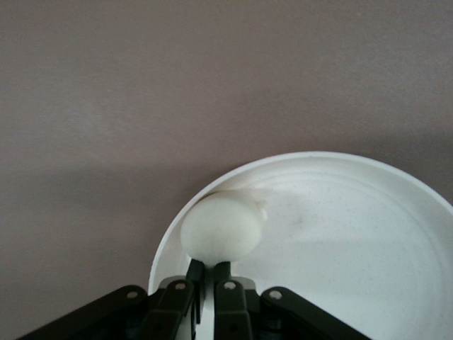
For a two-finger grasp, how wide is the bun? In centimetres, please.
3.9 cm
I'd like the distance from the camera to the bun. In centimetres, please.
14.4 cm
